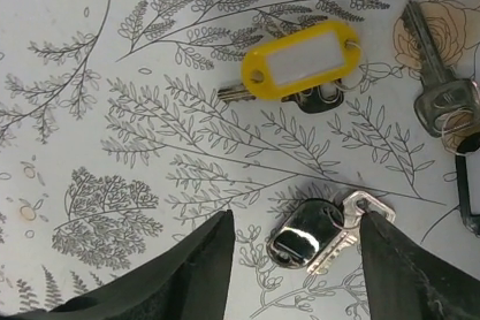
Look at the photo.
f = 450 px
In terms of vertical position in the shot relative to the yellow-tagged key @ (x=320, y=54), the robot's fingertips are further down.
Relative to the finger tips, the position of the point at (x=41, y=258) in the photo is lower.
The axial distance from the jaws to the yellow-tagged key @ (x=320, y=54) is 2.4 in.
